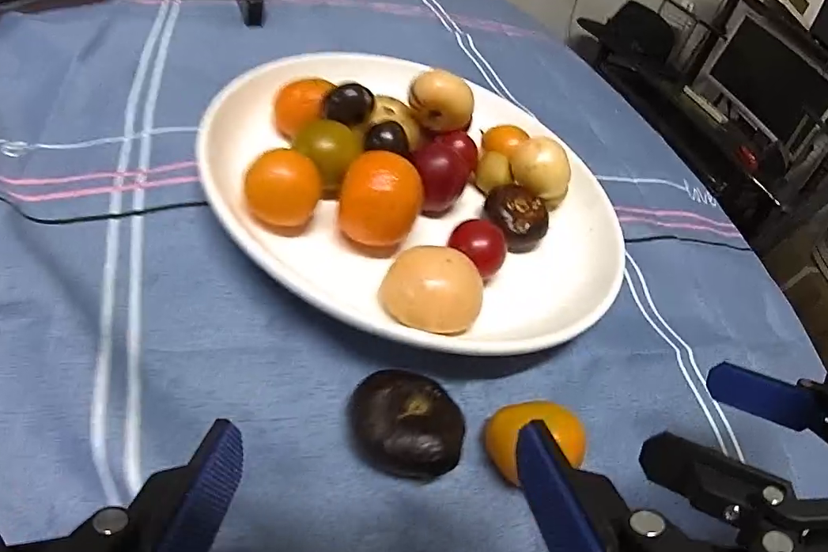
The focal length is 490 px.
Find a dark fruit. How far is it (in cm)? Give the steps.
Position in the image: (407, 422)
Endpoints: (349, 418), (465, 430)
Size in pixels = √((465 − 349)² + (430 − 418)²) = 117 px
Real size ≈ 4.5 cm
Depth = focal length × real size ÷ size in pixels = 490 × 4.5 ÷ 117 = 18.8 cm
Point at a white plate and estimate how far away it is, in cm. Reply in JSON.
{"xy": [584, 304], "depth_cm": 23.8}
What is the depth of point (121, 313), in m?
0.197
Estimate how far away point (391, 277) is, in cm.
21.1
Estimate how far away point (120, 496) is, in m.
0.144
